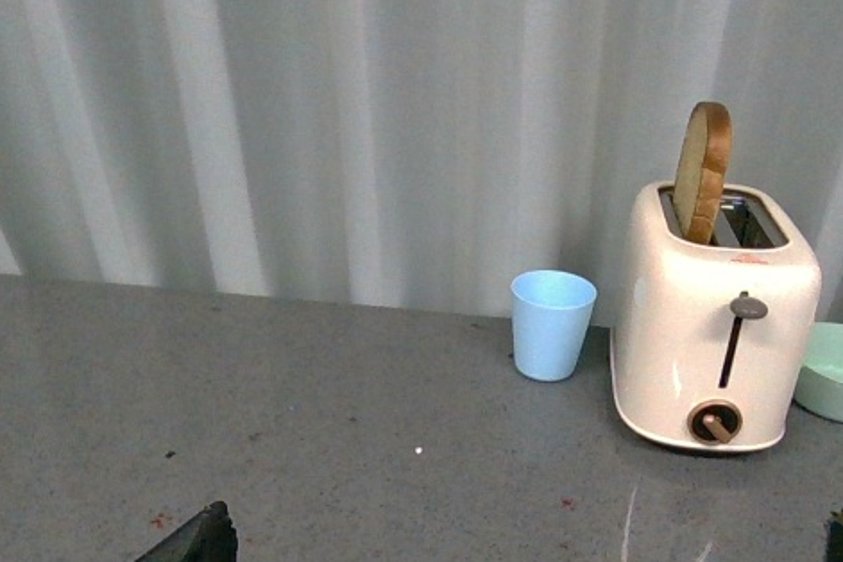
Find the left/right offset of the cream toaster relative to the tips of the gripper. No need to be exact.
right: 0.17m
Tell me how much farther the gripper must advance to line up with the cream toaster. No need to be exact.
0.37m
